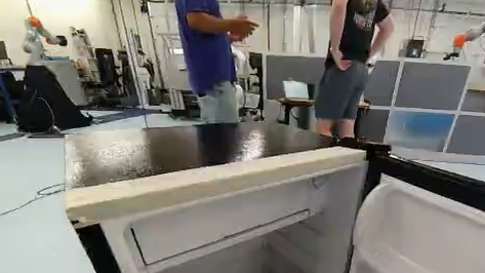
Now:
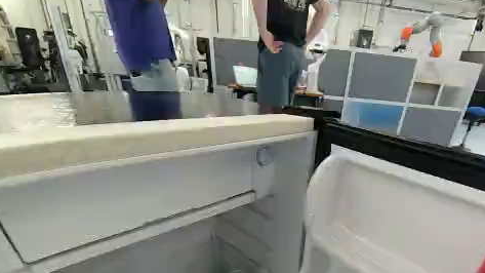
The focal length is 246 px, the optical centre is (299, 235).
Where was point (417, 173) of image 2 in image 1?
[460, 205]
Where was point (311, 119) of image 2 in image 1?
[364, 151]
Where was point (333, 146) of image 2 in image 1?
[383, 175]
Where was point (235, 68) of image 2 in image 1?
[285, 83]
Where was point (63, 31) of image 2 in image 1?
[134, 51]
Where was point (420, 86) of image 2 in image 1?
[474, 93]
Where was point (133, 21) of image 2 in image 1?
[202, 49]
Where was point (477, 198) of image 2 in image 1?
out of view
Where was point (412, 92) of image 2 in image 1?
[465, 100]
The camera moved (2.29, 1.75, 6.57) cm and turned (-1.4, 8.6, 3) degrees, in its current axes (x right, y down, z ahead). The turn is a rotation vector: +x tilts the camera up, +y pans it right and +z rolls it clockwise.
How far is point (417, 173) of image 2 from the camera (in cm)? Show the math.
Same point in image 1: (460, 205)
Lens distortion: small
Without the rotation = (460, 205) rotated by (1.4, -8.6, -3) degrees = (410, 195)
Disparity in y = 195 − 173 = 22 px
Pixels from centre = 195 − 235 = -40 px
Depth = (focal length × move down − pixels from centre × move ahead) / disparity = (246 × 1.75 − (-40) × 6.57) / 22 = (430.5 − (-262.8)) / 22 = 693.3 / 22 = 31.5 cm
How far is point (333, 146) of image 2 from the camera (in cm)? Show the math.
Same point in image 1: (383, 175)
Lens distortion: small
Without the rotation = (383, 175) rotated by (1.4, -8.6, -3) degrees = (341, 168)
Disparity in y = 168 − 146 = 22 px
Pixels from centre = 168 − 235 = -67 px
Depth = (focal length × move down − pixels from centre × move ahead) / disparity = (246 × 1.75 − (-67) × 6.57) / 22 = (430.5 − (-440.19)) / 22 = 870.69 / 22 = 39.6 cm
